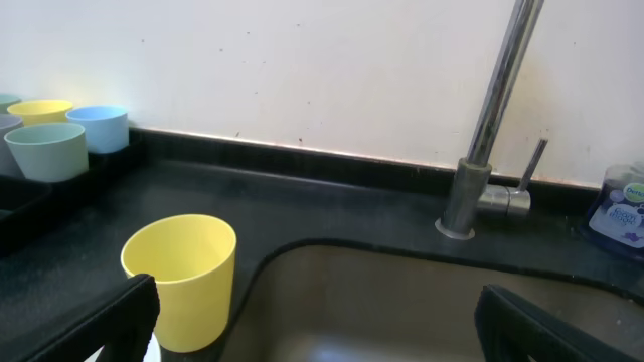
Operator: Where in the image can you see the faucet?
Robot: x=499, y=120
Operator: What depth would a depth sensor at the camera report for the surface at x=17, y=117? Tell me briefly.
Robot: Roughly 42.4 cm from the viewpoint.
